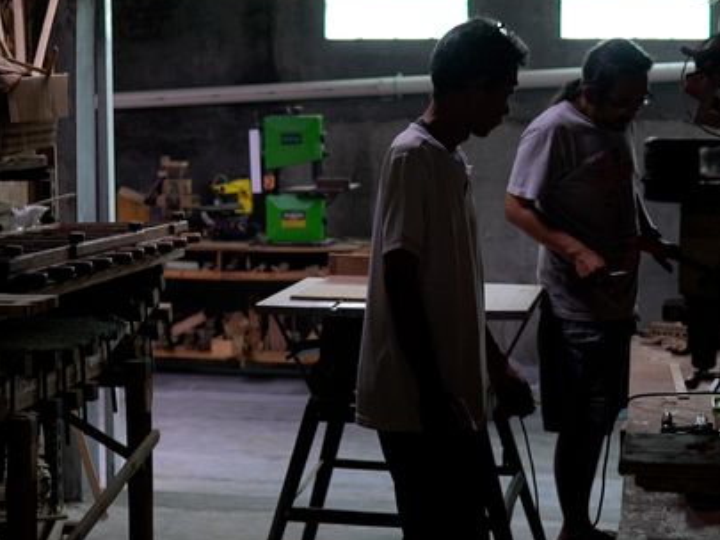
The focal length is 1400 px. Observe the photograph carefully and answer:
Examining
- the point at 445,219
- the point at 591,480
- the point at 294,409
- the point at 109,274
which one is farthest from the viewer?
the point at 294,409

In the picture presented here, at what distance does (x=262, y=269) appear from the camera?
8.84 meters

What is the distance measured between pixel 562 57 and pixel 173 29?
8.59 ft

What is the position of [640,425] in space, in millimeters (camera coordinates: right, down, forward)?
(781, 433, 3883)

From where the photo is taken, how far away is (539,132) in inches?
182

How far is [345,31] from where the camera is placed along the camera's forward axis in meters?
9.28

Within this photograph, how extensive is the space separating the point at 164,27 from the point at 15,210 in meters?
4.99

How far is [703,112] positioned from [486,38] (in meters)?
1.43

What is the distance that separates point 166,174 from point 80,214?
343 cm

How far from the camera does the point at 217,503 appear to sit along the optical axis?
5818 millimetres

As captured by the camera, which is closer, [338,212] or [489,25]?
[489,25]

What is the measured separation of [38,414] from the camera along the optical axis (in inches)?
141

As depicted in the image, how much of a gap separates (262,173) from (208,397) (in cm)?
155

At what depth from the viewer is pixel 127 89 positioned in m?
9.60

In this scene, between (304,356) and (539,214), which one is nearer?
(539,214)

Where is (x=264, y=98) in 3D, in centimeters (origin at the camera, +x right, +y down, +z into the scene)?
(-63, -113, 929)

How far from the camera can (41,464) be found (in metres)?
4.94

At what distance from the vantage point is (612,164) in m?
4.59

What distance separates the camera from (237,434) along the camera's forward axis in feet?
24.3

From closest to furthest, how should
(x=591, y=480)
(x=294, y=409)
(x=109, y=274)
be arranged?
(x=109, y=274) < (x=591, y=480) < (x=294, y=409)

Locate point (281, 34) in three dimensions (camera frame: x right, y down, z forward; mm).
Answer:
(-520, -1567, 9331)

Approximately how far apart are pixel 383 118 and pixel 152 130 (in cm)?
163

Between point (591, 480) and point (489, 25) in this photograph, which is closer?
point (489, 25)
